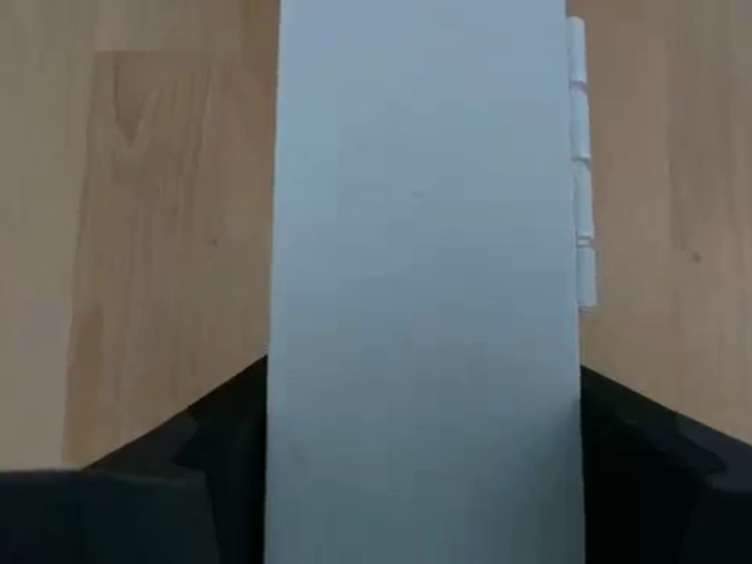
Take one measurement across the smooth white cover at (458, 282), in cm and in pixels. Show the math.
True size ≈ 4.8 cm
Endpoints: (271, 282), (575, 282)
Apparent size = 575 − 271 = 304 px
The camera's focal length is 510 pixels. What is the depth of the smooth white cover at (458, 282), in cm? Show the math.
Distance from the camera = focal length × true size / apparent size = 510 × 4.8 / 304 = 8.1 cm
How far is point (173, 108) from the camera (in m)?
0.155
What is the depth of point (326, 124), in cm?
8.3
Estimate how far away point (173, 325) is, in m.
0.148
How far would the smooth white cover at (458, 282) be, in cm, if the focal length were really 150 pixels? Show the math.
Distance from the camera = focal length × true size / apparent size = 150 × 4.8 / 304 = 2.4 cm
